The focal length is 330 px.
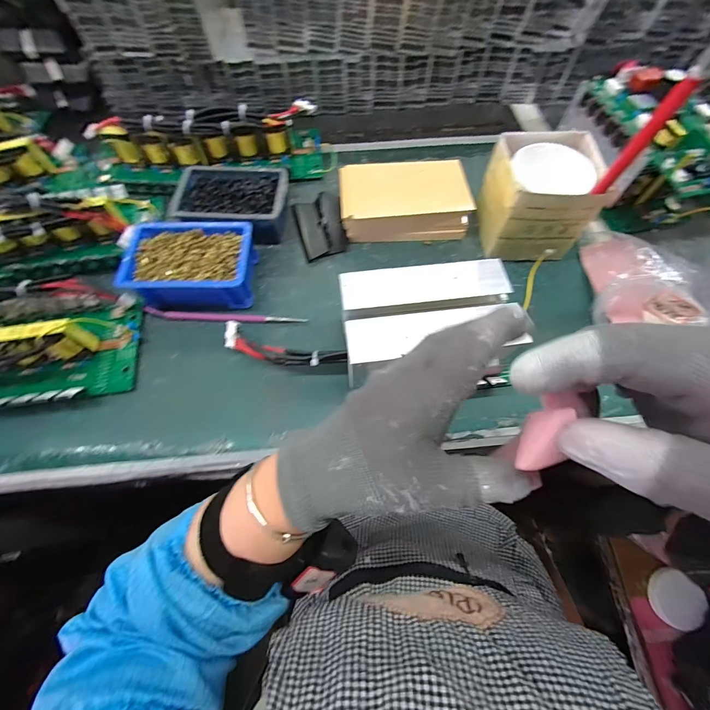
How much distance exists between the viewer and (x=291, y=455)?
0.203m

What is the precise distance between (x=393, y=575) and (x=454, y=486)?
24.0 centimetres

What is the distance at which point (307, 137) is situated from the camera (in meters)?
0.548

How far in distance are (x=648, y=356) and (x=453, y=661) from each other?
0.670 ft

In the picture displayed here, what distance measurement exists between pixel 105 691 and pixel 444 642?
7.72 inches

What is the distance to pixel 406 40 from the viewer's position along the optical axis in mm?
509

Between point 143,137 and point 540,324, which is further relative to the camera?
point 143,137

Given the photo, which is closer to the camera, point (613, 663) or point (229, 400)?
point (613, 663)

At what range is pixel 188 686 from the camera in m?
0.199

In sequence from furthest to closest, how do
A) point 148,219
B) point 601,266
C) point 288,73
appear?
point 288,73 → point 148,219 → point 601,266

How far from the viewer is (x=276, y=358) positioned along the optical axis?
0.372m

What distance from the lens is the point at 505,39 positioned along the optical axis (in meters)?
0.523

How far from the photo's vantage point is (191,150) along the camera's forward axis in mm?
504

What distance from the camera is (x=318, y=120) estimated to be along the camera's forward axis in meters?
0.576

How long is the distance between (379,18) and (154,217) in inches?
17.29

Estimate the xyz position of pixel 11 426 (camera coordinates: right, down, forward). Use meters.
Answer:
(-0.373, 0.077, 0.361)

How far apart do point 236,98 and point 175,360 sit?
48.7cm

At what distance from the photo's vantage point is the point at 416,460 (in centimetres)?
17.4

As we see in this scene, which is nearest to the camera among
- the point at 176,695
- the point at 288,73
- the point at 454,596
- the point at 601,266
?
the point at 176,695

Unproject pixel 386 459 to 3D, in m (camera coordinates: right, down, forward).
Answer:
(0.017, 0.055, 0.175)

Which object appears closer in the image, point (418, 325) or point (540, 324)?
point (418, 325)

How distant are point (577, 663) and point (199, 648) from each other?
239 millimetres

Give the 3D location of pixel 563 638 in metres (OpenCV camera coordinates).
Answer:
(0.142, 0.193, 0.226)
